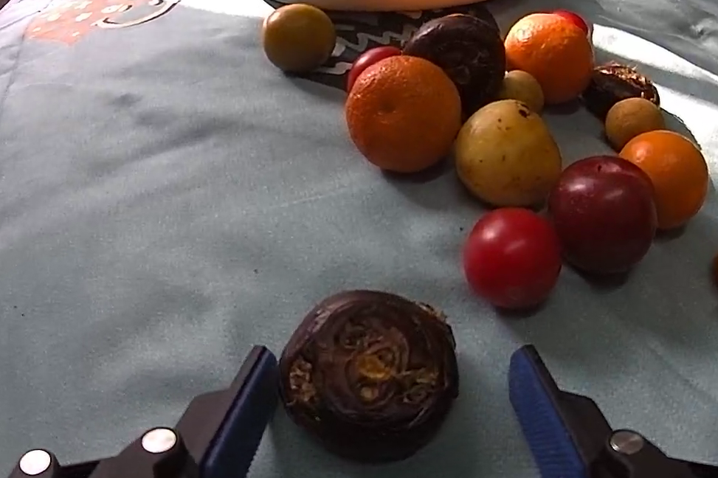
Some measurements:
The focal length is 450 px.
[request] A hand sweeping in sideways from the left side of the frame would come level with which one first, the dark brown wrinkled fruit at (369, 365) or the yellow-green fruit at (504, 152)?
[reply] the dark brown wrinkled fruit
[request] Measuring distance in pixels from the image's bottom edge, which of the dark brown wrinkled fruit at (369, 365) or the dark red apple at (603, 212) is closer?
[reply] the dark brown wrinkled fruit
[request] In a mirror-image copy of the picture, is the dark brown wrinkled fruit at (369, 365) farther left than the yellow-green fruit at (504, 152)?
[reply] no
